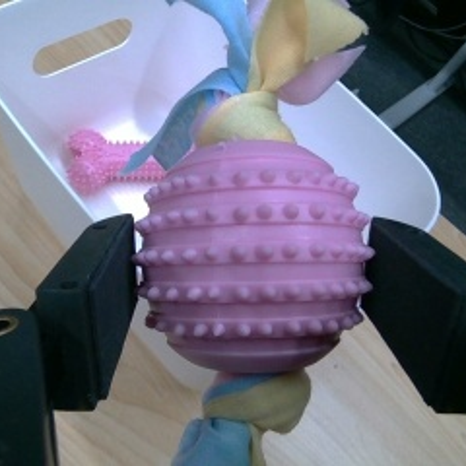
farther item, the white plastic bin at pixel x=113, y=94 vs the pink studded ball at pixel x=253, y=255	the white plastic bin
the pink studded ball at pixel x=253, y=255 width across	0.05 m
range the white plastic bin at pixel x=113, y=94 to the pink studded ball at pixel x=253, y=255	0.33 m
